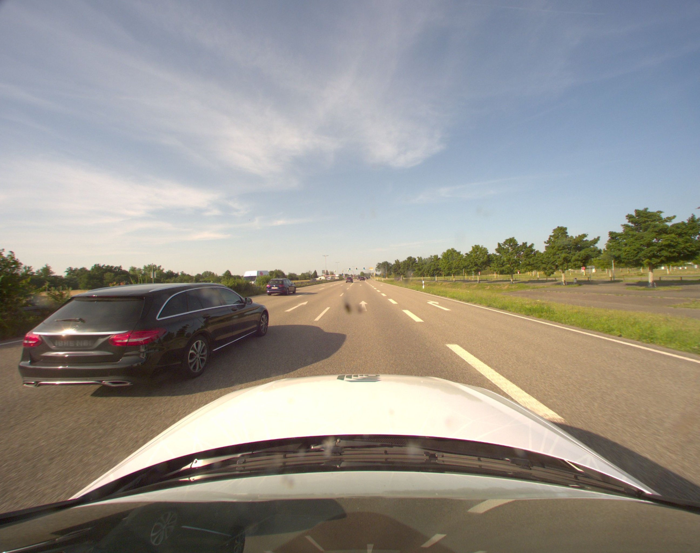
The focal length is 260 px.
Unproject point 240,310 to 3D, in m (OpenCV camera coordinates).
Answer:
(-2.46, 0.76, 5.63)

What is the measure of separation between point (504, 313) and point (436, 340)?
567cm

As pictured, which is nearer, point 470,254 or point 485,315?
point 485,315

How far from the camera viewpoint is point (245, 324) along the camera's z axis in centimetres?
580

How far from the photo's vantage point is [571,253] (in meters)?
35.9

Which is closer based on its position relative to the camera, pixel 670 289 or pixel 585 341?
pixel 585 341

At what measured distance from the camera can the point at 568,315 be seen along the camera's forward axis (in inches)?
342

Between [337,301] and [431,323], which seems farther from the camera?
[337,301]

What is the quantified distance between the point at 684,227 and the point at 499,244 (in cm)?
2263

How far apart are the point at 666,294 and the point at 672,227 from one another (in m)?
8.44

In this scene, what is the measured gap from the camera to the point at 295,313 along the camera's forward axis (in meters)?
10.9

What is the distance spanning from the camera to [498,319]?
9020 mm

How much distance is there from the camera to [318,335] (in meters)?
6.77

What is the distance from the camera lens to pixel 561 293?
2861 cm

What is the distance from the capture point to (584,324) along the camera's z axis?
7.46 meters

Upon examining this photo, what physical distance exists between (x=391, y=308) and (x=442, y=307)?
8.03 ft

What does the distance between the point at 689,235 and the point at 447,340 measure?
36.6 meters

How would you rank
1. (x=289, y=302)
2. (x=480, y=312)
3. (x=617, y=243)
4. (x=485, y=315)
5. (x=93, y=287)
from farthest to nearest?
(x=617, y=243) > (x=289, y=302) > (x=480, y=312) > (x=485, y=315) > (x=93, y=287)

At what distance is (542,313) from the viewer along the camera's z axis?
9.36 metres

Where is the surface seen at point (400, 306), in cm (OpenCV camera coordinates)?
(223, 155, 1293)

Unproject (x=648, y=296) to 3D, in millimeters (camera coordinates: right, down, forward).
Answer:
(24935, 1823, 22258)

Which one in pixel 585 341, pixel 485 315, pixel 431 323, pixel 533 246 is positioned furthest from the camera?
pixel 533 246

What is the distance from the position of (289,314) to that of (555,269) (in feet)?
133
